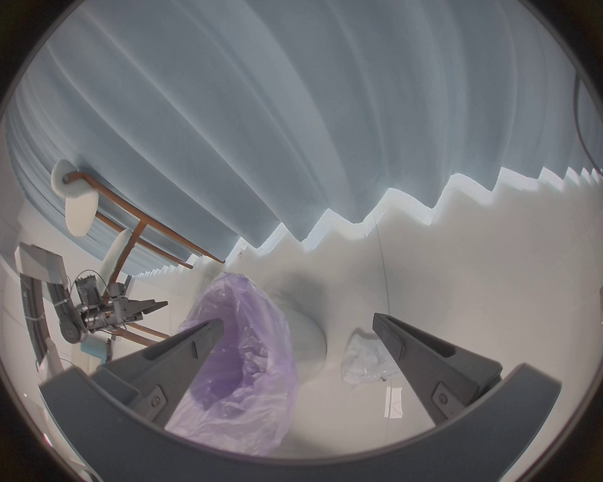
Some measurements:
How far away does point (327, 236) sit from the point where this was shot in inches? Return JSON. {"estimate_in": 19.4}
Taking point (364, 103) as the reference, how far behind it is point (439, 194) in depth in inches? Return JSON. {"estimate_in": 2.4}
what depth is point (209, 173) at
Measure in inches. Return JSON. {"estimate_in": 15.1}
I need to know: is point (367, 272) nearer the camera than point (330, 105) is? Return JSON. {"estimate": false}
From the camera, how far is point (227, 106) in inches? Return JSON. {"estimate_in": 9.1}
